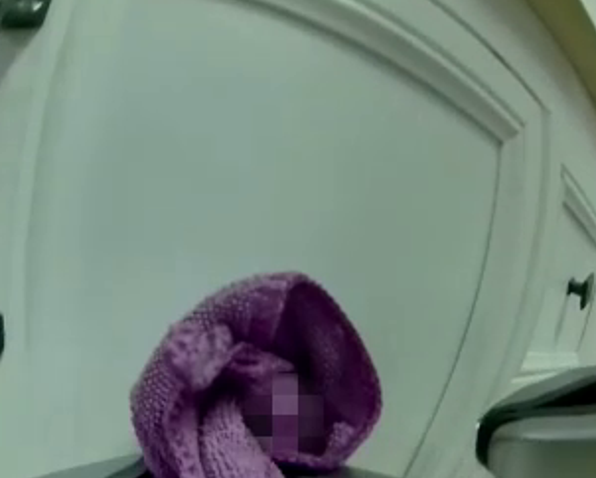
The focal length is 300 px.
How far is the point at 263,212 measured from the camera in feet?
0.339

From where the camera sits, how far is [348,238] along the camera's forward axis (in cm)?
12.0

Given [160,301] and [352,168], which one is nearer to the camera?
[160,301]

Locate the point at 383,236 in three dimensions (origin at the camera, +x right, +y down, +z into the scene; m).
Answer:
(0.035, -0.002, 0.129)

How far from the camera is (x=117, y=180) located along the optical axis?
8.0 cm

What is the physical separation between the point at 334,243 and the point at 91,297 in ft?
0.289

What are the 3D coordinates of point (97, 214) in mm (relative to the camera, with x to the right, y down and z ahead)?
(-58, -10, 77)

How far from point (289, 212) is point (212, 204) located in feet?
0.090

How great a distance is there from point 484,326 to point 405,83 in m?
0.131

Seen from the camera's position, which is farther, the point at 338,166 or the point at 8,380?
the point at 338,166

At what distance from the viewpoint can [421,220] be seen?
139 millimetres

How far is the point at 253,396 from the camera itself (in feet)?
0.243

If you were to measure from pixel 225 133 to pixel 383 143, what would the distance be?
6.5 cm

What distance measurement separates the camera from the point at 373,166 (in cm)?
12.5

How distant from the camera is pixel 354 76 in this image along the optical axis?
0.392 ft

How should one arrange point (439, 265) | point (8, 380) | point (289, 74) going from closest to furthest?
point (8, 380)
point (289, 74)
point (439, 265)

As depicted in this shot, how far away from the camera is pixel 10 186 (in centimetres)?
6.2

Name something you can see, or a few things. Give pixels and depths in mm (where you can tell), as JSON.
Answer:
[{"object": "cloth", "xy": [253, 447]}, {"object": "door panel", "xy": [227, 151], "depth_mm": 97}]
